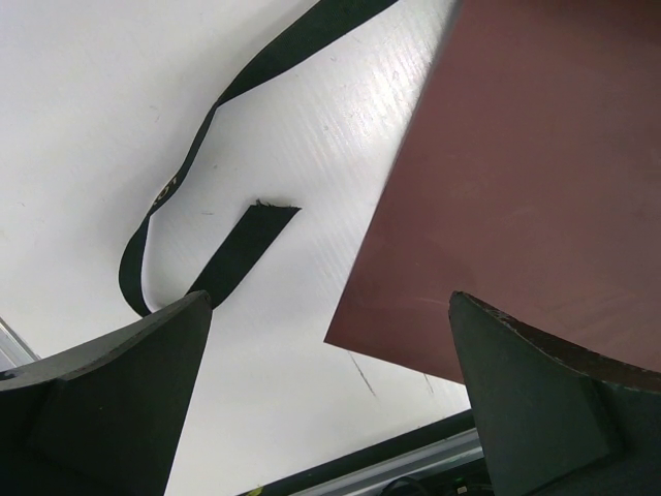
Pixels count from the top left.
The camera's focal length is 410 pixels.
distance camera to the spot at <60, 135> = 24.5 centimeters
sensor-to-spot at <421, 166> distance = 24.2 centimeters
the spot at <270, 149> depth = 24.4 centimeters
